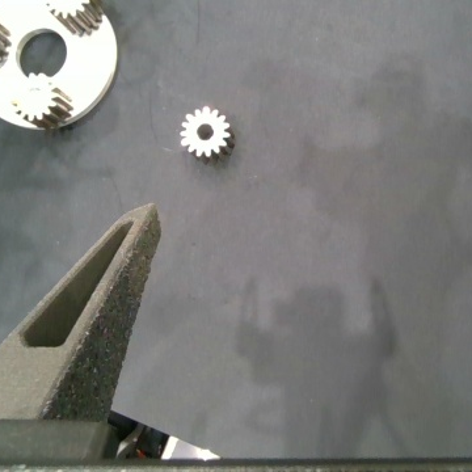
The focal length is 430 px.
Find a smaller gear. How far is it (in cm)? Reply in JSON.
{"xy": [43, 106], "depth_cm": 37.0}
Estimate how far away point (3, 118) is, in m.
0.386
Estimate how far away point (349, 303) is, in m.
0.363
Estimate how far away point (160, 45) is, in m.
0.393
